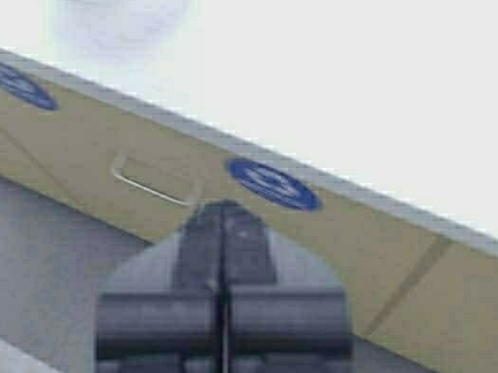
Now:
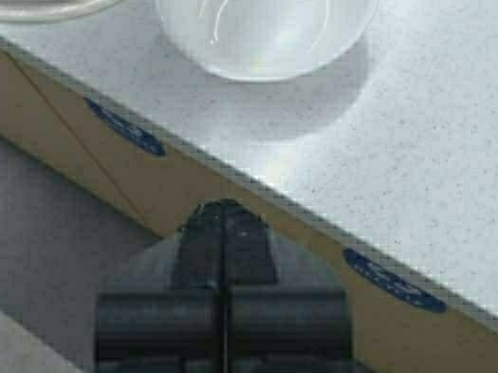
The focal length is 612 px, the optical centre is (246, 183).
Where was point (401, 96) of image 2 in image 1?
out of view
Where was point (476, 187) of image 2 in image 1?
[301, 64]
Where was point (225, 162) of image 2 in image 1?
[82, 80]
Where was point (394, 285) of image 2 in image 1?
[274, 190]
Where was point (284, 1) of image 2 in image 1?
out of view
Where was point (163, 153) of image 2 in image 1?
[56, 106]
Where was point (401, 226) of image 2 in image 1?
[240, 108]
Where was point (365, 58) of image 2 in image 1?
out of view
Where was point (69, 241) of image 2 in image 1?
[15, 239]
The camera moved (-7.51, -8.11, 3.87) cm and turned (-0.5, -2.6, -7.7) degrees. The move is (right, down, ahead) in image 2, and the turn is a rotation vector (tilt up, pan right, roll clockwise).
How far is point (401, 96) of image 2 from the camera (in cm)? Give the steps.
Same point in image 1: out of view, so can't triangulate
Depth by eye ≈ 40.0 cm
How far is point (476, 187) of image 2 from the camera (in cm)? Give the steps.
Same point in image 1: (301, 64)
Lens distortion: small
With the camera's turn undone = (301, 64) rotated by (0.5, 2.6, 7.7) degrees = (345, 68)
Disparity in x = 345 − 476 = -131 px
Pixels from centre = 345 − 246 = 99 px
Depth = (focal length × move right − pixels from centre × move ahead) / disparity = (612 × (-7.51) − 99 × 3.87) / (-131) = (-4596.12 − 383.13) / (-131) = -4979.25 / (-131) = 38.0 cm
